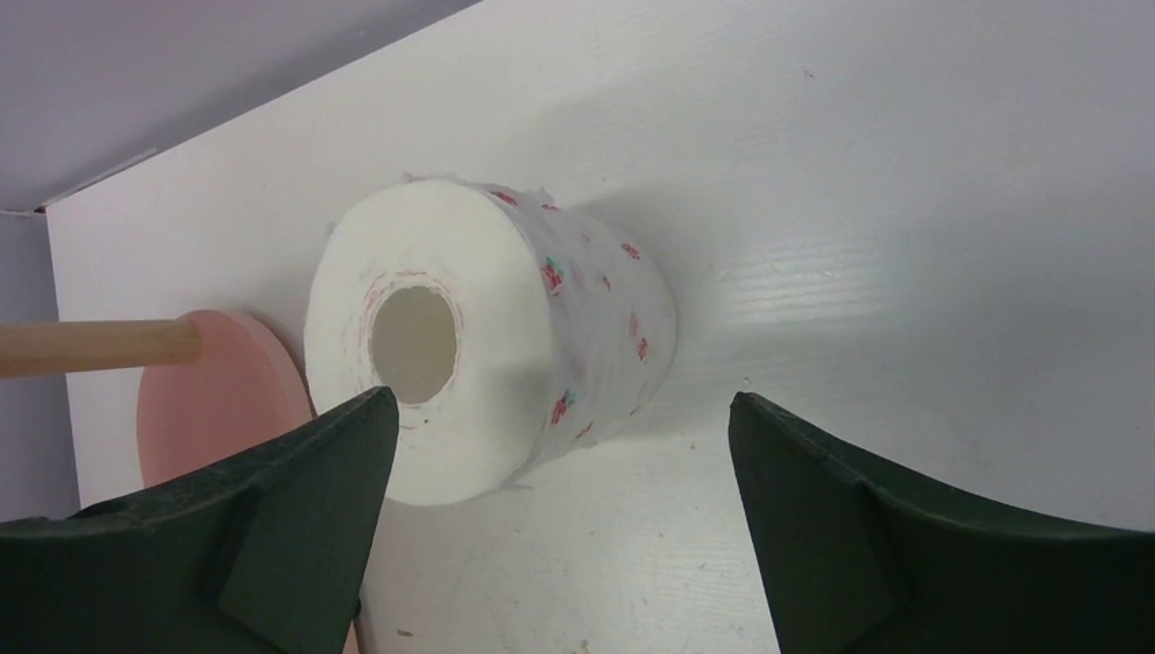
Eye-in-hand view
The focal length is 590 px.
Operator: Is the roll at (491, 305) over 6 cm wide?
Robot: yep
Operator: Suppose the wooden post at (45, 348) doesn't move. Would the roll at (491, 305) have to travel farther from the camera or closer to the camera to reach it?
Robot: farther
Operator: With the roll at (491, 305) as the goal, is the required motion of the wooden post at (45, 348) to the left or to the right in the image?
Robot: right
